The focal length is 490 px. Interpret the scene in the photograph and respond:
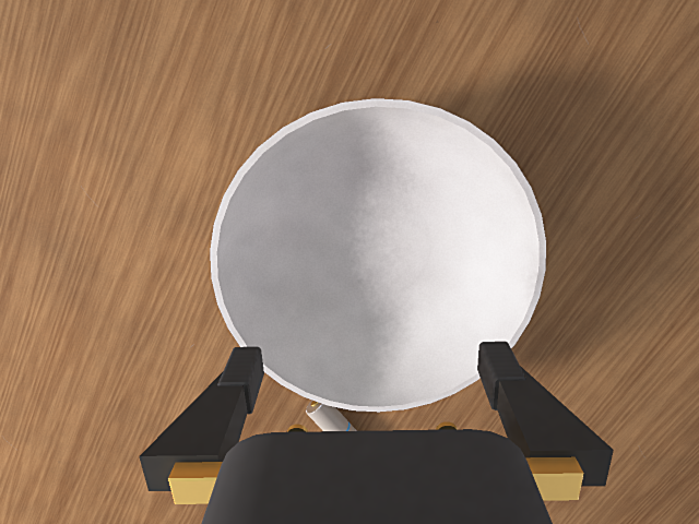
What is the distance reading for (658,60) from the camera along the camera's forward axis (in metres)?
0.222

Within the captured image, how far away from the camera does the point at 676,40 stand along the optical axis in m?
0.219

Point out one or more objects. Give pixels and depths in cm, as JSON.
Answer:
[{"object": "bowl", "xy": [377, 253], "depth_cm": 25.2}]

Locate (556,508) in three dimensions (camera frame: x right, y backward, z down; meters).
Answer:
(0.134, -0.318, 0.160)

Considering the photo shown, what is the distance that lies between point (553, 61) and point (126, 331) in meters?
0.259

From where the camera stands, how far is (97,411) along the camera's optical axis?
29.4 cm

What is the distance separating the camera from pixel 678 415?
0.955ft

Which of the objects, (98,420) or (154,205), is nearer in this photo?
(154,205)

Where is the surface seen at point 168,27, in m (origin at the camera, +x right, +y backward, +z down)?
(-0.081, -0.219, -0.105)

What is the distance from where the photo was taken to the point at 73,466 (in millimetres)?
309

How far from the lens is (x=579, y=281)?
261mm

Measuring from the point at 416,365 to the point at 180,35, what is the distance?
0.194 meters

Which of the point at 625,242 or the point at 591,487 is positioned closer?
the point at 625,242

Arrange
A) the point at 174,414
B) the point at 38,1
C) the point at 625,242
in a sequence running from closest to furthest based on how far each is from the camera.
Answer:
the point at 38,1
the point at 625,242
the point at 174,414

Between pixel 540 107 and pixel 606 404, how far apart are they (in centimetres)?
17.8

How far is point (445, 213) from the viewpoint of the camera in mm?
244

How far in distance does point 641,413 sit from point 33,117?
0.365 m

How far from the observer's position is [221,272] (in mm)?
221
